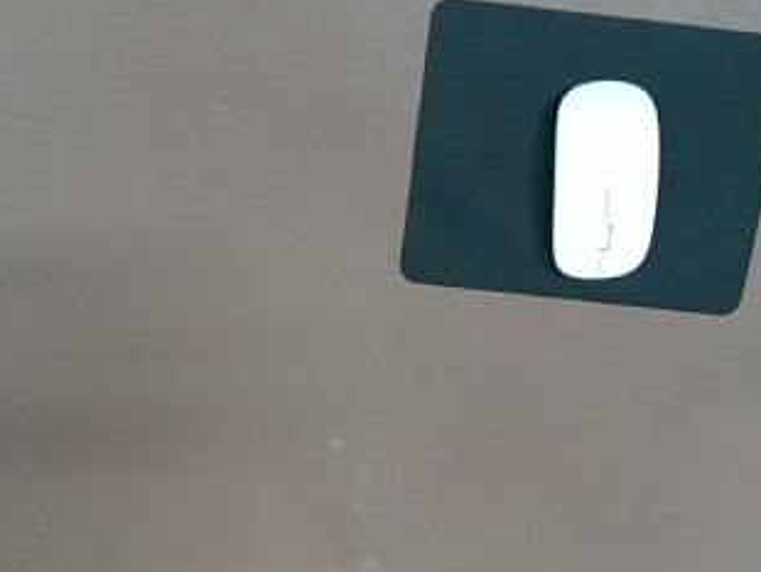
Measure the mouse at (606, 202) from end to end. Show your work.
Real size ≈ 11.2 cm
Endpoints: (606, 79), (606, 278)
Size in pixels = 278 - 79 = 199 px
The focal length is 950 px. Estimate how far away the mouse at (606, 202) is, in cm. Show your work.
Depth = focal length * real size / size in pixels = 950 * 11.2 / 199 = 53.5 cm
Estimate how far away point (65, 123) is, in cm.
55.0
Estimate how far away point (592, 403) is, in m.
0.593
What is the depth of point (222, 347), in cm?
58.6
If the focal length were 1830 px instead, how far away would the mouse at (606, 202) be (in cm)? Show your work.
Depth = focal length * real size / size in pixels = 1830 * 11.2 / 199 = 103.0 cm
